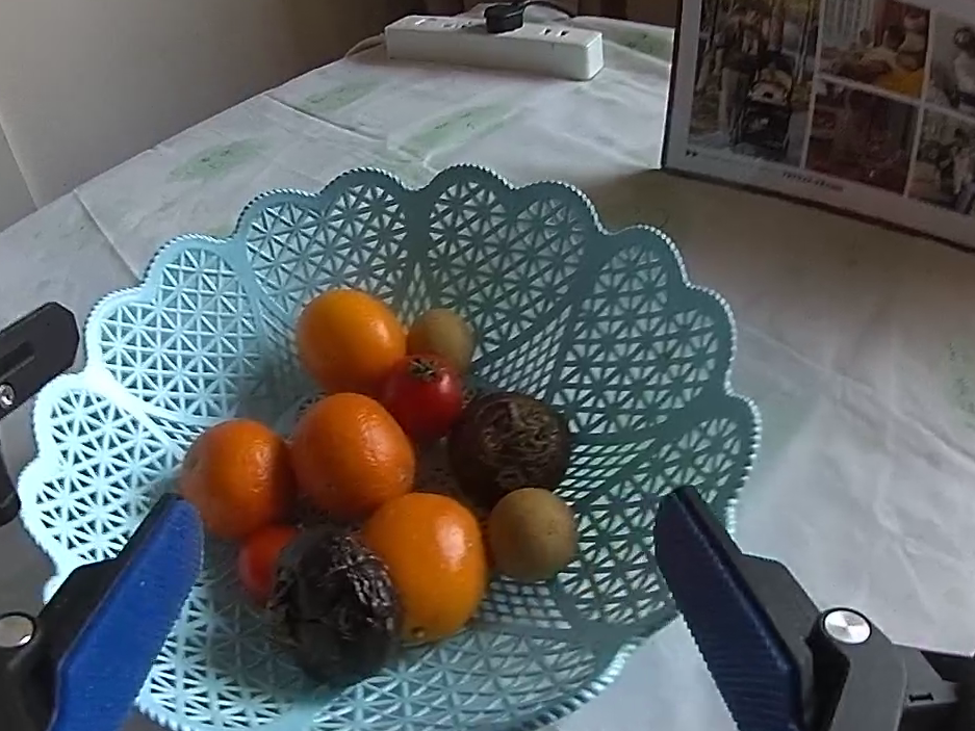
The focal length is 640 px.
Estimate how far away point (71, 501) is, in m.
0.168
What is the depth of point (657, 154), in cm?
36.1
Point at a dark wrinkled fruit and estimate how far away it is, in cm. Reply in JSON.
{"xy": [332, 605], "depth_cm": 13.2}
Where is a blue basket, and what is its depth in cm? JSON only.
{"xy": [587, 318], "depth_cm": 22.4}
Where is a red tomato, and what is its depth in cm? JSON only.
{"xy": [419, 389], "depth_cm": 20.3}
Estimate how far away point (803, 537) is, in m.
0.173
